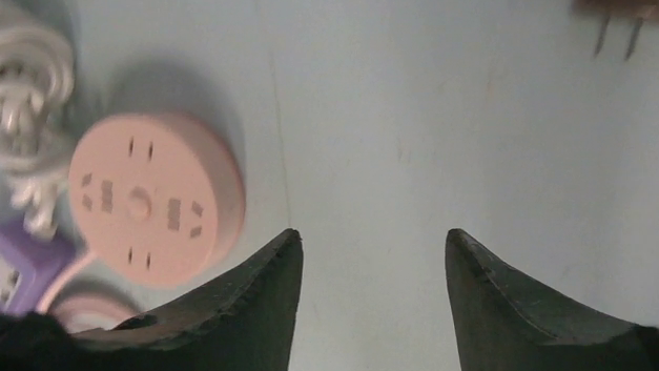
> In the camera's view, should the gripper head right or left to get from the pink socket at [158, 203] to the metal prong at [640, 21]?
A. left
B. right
B. right
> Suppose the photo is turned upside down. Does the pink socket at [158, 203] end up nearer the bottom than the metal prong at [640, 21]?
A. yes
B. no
B. no
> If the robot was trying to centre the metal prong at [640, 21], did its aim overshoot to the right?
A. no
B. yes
A. no
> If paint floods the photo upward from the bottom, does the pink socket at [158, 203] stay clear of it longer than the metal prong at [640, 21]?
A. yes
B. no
B. no
